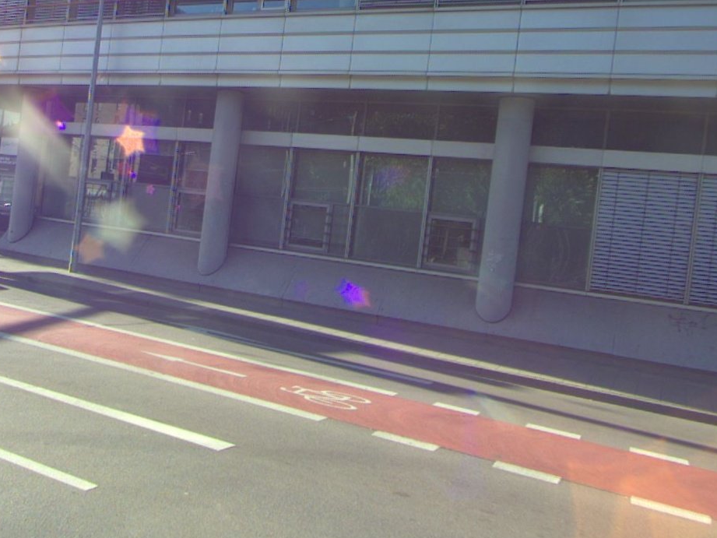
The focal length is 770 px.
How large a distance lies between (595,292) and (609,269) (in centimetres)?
49

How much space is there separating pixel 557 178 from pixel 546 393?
17.0ft

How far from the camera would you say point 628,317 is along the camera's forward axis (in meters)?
14.3

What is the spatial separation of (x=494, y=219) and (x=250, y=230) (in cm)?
548

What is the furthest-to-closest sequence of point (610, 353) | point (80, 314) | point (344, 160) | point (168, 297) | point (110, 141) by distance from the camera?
point (110, 141)
point (344, 160)
point (168, 297)
point (610, 353)
point (80, 314)

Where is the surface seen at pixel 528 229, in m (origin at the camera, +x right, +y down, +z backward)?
(3.06, -0.73, -15.23)

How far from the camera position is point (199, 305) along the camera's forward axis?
14323 mm

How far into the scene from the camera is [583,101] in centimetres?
1467

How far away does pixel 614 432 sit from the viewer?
30.2 feet

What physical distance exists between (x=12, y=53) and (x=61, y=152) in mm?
2763

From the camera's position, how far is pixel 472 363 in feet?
39.7

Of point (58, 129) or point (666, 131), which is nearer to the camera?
point (666, 131)

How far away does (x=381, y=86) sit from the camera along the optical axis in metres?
14.8

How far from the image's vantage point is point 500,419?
8759 millimetres

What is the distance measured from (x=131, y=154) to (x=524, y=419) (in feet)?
41.6

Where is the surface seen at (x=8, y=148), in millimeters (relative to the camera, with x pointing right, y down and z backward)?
(-10353, -3448, -21287)

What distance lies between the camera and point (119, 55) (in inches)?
662

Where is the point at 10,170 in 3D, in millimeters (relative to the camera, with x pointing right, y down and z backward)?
(-10212, -2763, -21167)

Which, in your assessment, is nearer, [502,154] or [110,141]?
[502,154]

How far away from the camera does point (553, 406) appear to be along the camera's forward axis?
33.5 feet

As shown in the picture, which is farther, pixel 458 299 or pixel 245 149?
pixel 245 149

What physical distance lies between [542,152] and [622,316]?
3.07 m

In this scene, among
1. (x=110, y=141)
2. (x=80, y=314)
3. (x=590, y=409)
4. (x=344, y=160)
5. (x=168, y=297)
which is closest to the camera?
(x=590, y=409)
